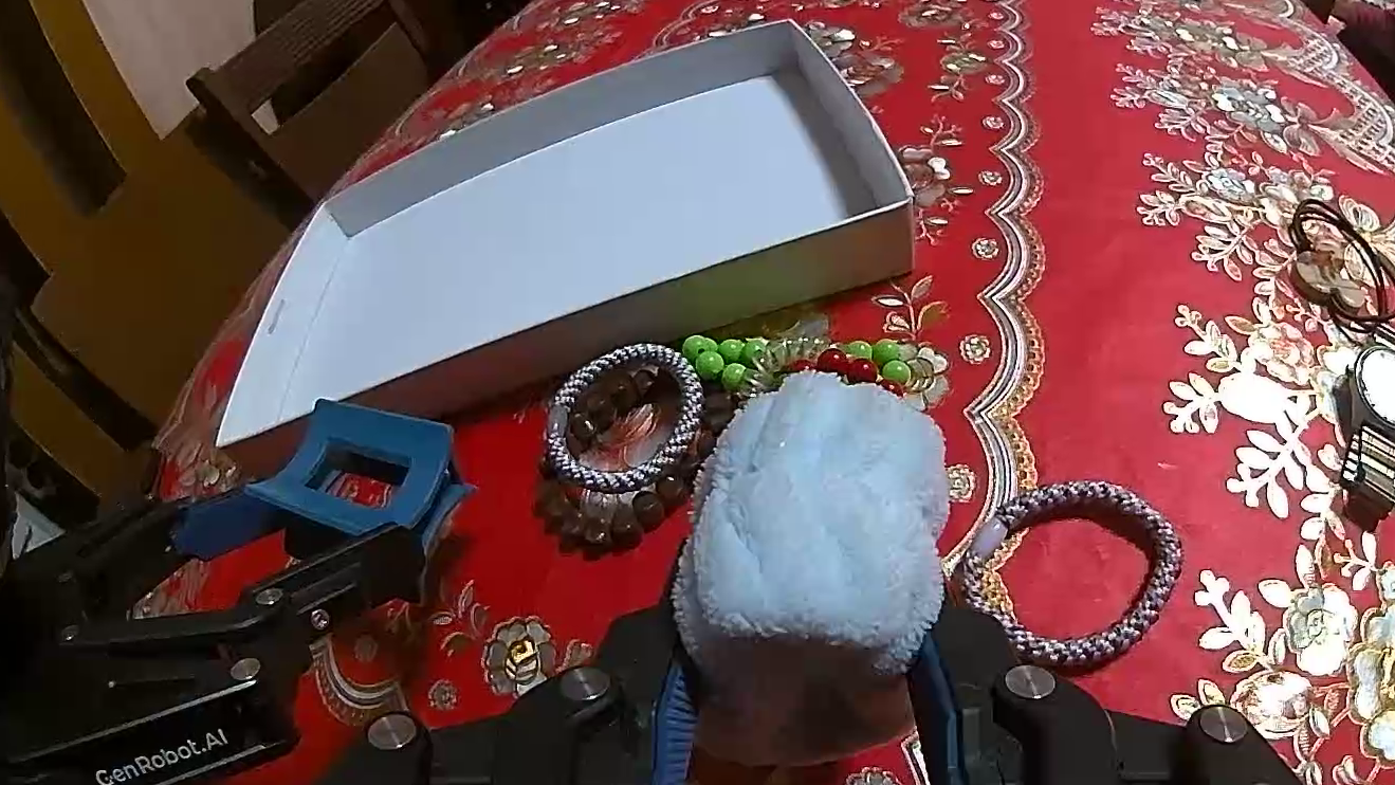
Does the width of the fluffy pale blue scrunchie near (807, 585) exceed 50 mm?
no

